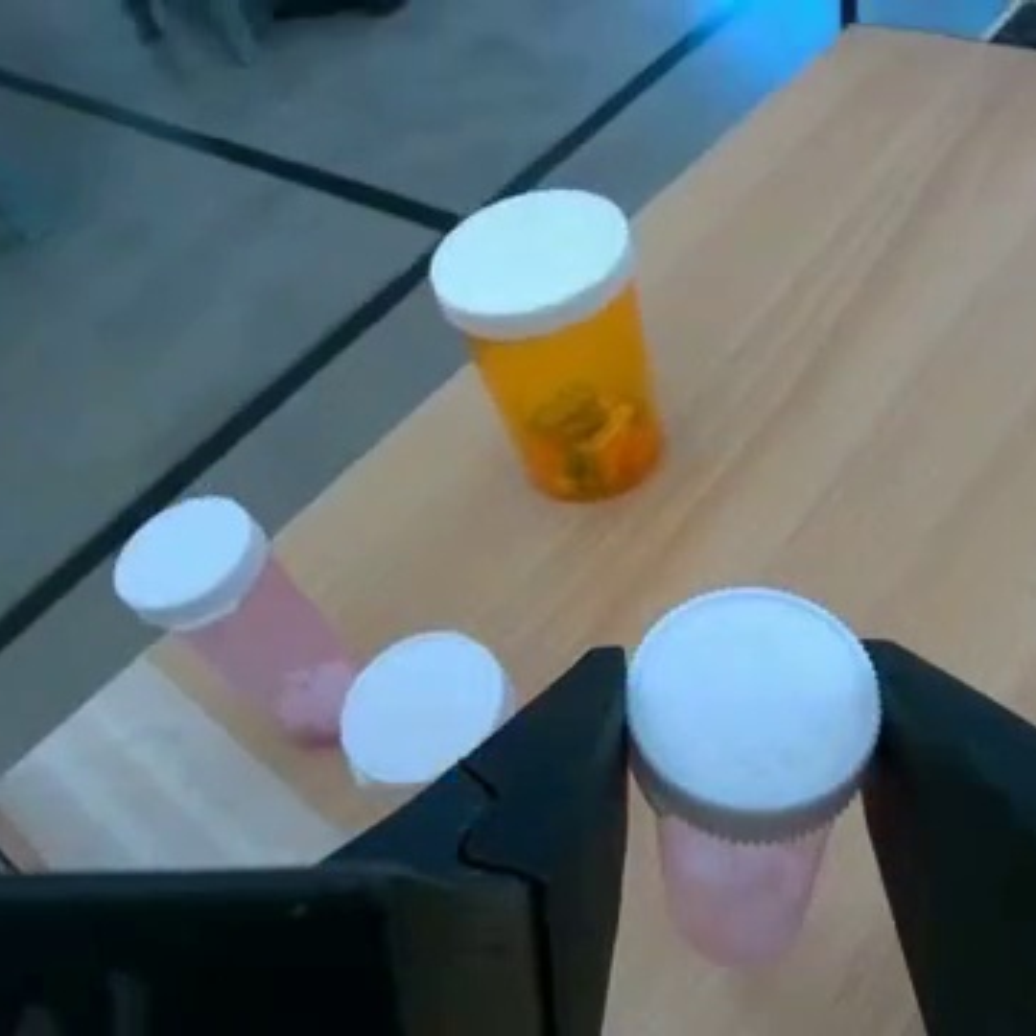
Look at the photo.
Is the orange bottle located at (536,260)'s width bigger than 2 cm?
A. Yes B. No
A

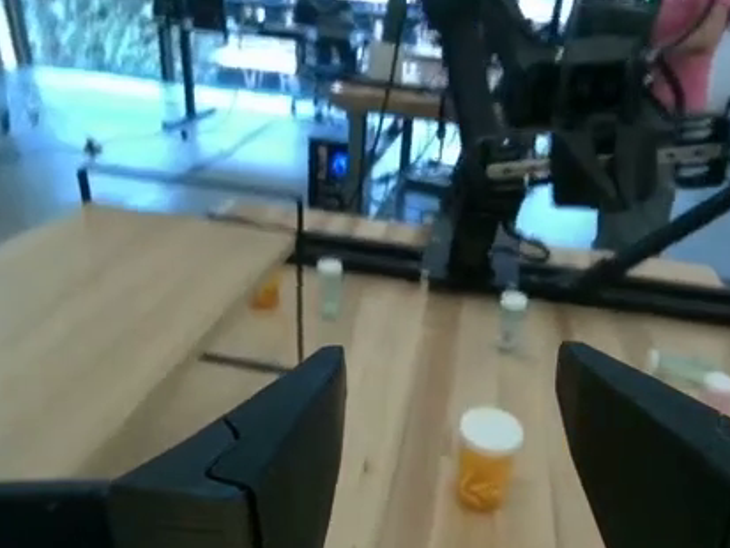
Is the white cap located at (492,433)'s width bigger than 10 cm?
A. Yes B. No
B

